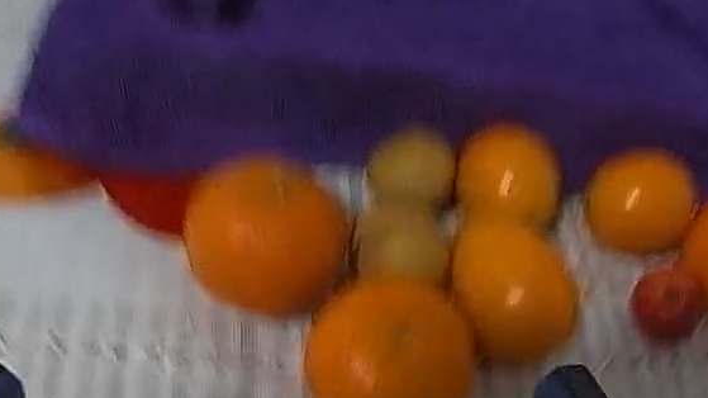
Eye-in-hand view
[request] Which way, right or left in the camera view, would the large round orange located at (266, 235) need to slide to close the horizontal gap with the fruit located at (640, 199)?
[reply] right
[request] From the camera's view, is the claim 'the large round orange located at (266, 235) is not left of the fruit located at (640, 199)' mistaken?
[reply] yes
